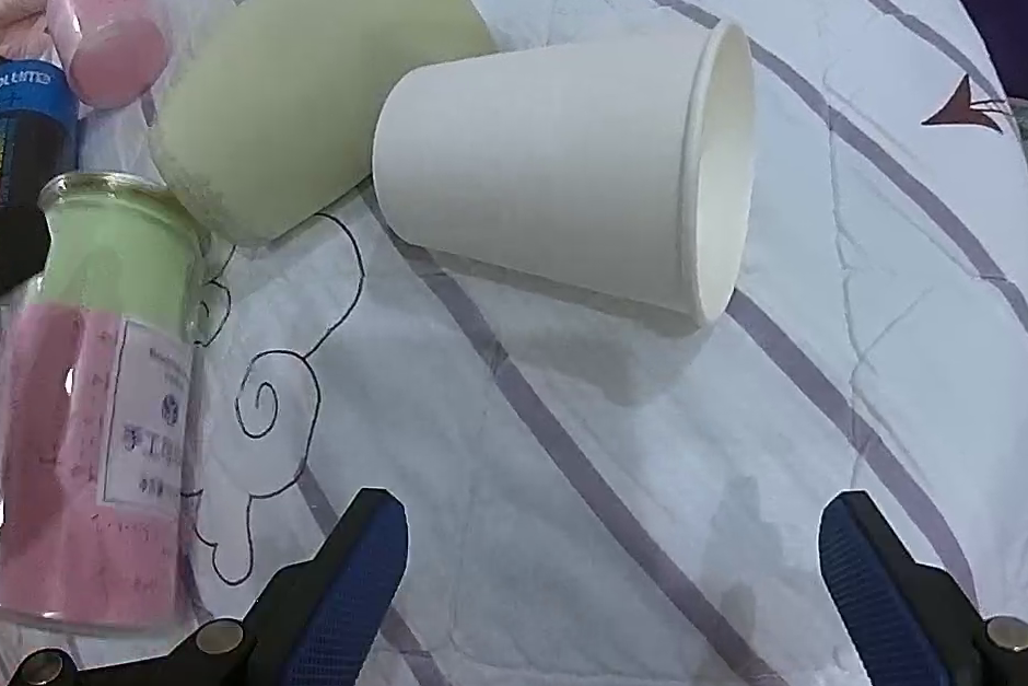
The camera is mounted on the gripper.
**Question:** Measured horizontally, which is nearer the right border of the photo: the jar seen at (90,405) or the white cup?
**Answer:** the white cup

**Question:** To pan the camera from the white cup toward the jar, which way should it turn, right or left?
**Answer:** left

